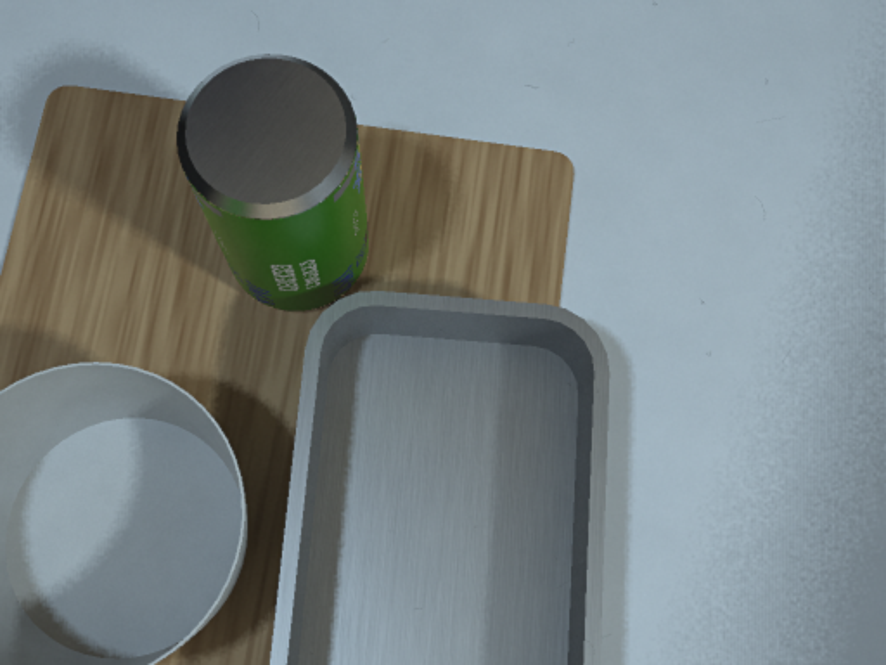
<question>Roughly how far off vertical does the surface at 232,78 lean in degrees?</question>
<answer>about 89 degrees</answer>
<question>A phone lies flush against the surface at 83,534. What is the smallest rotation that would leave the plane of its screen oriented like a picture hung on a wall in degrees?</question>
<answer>about 90 degrees</answer>
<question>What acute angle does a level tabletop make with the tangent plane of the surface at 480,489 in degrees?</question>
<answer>about 0 degrees</answer>
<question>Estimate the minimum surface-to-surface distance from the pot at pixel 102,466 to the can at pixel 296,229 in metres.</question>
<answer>about 0.057 m</answer>
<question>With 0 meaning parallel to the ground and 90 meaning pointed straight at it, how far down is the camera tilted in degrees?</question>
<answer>about 74 degrees</answer>
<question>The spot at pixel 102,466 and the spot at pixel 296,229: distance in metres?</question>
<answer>about 0.155 m</answer>
